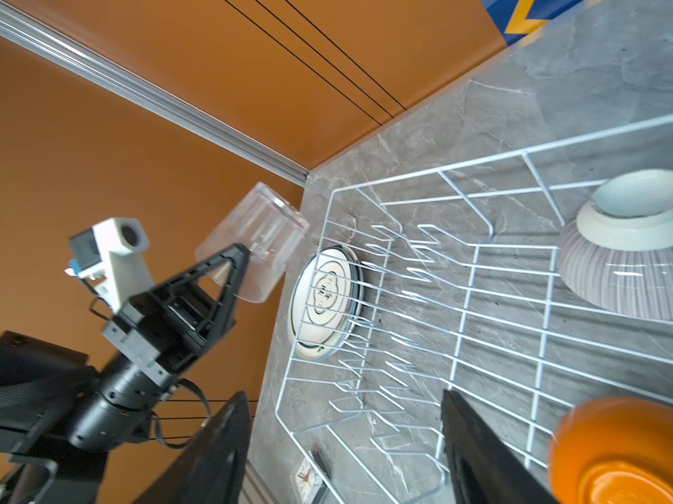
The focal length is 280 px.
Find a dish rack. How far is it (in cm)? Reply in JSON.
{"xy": [469, 288], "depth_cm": 33.9}
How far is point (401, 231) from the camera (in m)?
0.475
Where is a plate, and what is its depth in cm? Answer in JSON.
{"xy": [326, 301], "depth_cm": 53.0}
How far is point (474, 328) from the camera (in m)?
0.337
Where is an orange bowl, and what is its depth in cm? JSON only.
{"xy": [641, 454], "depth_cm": 16.4}
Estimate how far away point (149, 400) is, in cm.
24.3
